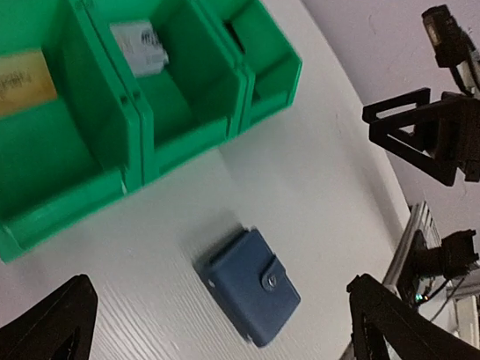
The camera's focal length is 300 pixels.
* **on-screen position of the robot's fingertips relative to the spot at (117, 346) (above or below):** Above.
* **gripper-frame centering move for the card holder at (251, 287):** 2.9cm to the right, 14.8cm down.
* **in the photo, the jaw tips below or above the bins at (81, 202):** Below.
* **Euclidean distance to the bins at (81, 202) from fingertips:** 13.8cm.
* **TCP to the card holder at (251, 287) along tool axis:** 11.7cm.
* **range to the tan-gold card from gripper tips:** 23.2cm.
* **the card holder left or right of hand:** Right.
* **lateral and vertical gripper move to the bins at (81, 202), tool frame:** 9.7cm to the left, 3.0cm down.
